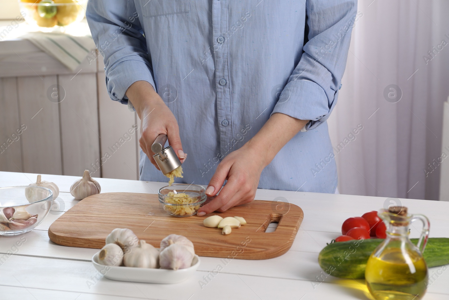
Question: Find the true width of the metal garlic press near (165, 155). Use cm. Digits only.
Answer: 4

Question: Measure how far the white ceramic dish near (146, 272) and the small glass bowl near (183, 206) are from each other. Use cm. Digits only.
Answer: 22

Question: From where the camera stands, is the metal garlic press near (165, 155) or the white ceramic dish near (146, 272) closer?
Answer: white ceramic dish

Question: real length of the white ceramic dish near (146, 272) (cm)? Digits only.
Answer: 13

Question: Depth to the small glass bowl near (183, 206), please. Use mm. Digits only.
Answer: 1093

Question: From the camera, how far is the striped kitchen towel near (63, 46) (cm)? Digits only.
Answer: 205

